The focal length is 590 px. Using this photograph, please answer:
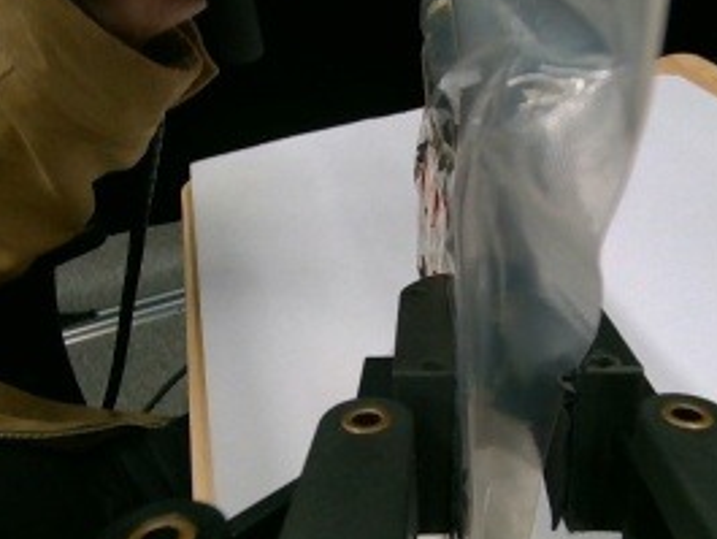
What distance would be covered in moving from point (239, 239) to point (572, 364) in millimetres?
435

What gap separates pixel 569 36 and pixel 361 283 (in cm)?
36.4

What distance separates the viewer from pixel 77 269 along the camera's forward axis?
64.22 inches

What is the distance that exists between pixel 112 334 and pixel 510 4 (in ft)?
4.928

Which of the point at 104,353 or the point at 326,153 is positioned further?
the point at 104,353

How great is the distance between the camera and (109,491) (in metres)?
0.400

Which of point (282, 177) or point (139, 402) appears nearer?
point (282, 177)

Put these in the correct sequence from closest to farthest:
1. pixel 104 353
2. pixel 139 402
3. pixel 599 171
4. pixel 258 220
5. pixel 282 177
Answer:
1. pixel 599 171
2. pixel 258 220
3. pixel 282 177
4. pixel 139 402
5. pixel 104 353

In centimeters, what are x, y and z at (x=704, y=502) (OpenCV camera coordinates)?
(3.3, 2.2, 5.2)

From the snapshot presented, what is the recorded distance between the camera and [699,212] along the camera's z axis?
0.415m

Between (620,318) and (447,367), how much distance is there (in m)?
0.317

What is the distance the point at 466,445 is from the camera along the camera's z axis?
0.077m

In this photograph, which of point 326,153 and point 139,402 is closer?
point 326,153

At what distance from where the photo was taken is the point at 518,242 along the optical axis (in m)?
0.067

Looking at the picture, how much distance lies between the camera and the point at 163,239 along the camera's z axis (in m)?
1.662

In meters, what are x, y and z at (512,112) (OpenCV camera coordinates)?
(0.017, -0.017, 0.062)

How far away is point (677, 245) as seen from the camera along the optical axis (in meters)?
0.394

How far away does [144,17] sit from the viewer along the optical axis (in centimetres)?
33.8

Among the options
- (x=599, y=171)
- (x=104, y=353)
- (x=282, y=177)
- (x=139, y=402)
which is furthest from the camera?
(x=104, y=353)

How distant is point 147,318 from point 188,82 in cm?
118.9

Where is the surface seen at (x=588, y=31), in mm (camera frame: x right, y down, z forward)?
(25, -26, 62)

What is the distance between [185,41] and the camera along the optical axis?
371 millimetres
